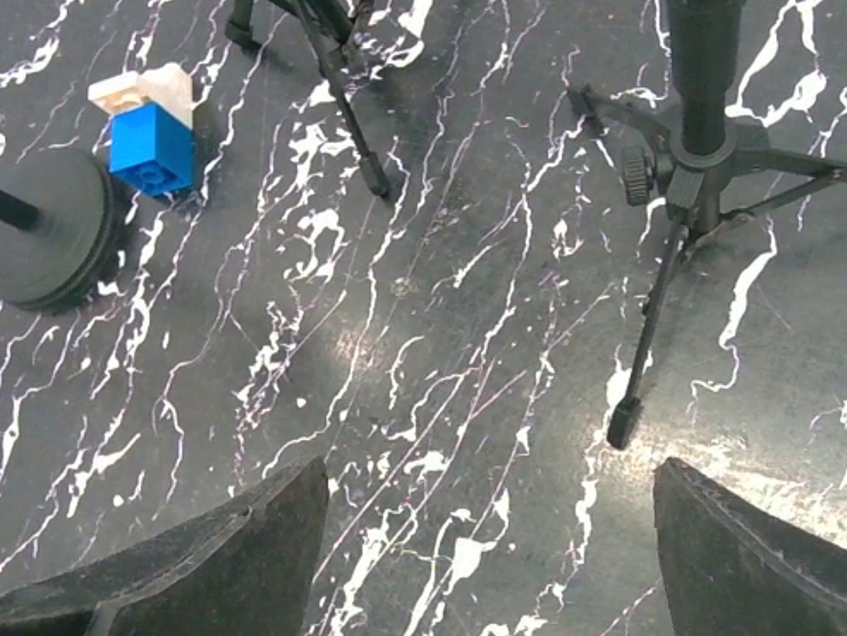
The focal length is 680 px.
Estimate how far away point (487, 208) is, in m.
0.351
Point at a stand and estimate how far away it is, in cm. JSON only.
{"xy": [48, 239], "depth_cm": 41.2}
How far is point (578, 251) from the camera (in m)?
0.331
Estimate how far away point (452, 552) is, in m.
0.319
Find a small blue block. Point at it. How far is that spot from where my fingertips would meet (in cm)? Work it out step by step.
Where the fingertips would meet: at (487, 474), depth ≈ 14.9 cm
Small blue block: at (152, 141), depth ≈ 38.6 cm
Ahead = object depth − fingertip depth = 38.6 − 14.9 = 23.7 cm
Right of the fingertips ≈ -19.6 cm
Down from the fingertips ≈ -16.0 cm
Straight-line distance = √(ahead² + right² + down²) = √(23.7² + (-19.6)² + (-16.0)²) = 34.7 cm
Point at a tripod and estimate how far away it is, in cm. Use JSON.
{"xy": [701, 150], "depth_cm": 23.0}
